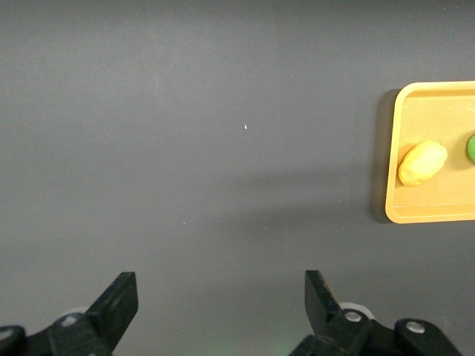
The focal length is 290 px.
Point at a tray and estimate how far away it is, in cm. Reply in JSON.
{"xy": [415, 208], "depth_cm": 58.2}
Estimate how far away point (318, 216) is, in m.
0.581
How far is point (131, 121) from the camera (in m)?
0.518
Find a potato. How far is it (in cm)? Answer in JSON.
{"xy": [421, 164], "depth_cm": 50.9}
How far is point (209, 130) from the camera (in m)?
0.529
